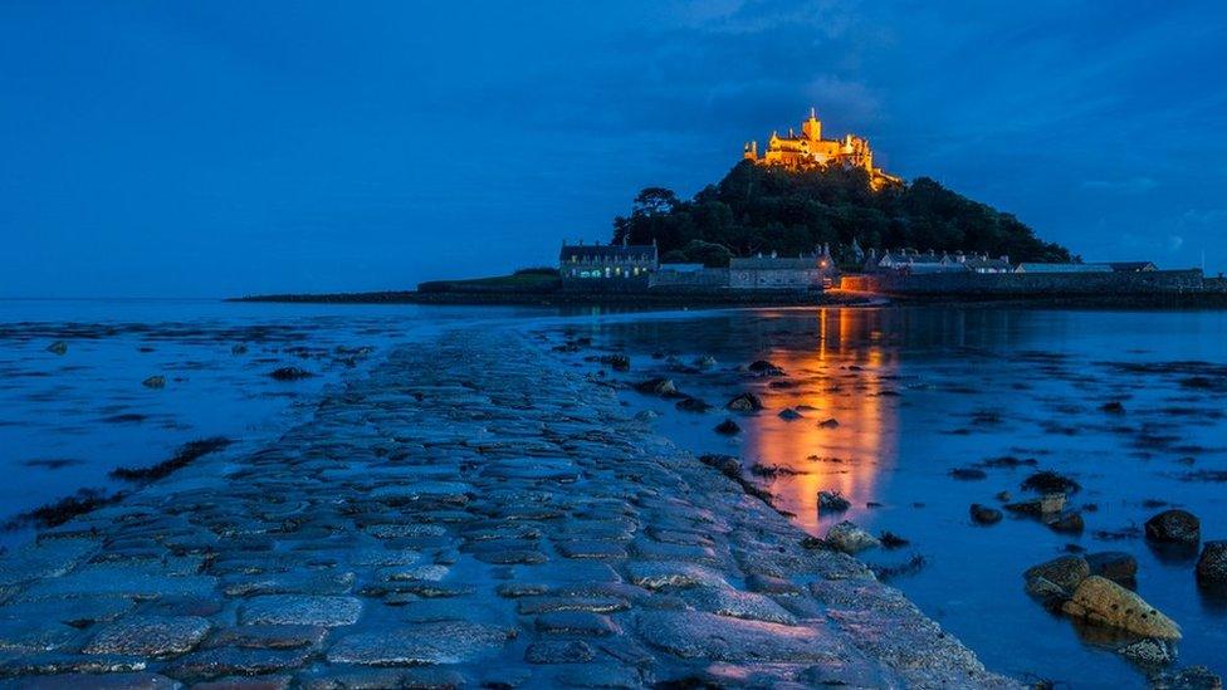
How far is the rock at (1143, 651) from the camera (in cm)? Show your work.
Endpoints: (1116, 651), (1177, 652)
Real size ≈ 38.7 cm
Apparent size = √((1177 − 1116)² + (652 − 651)²) = 61 px
Focal length ≈ 930 px
Depth = focal length × real size ÷ apparent size = 930 × 38.7 ÷ 61 = 590.0 cm
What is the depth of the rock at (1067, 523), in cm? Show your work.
Endpoints: (1045, 524), (1085, 524)
Real size ≈ 38.5 cm
Apparent size = 1085 − 1045 = 40 px
Depth = focal length × real size ÷ apparent size = 930 × 38.5 ÷ 40 = 895.1 cm
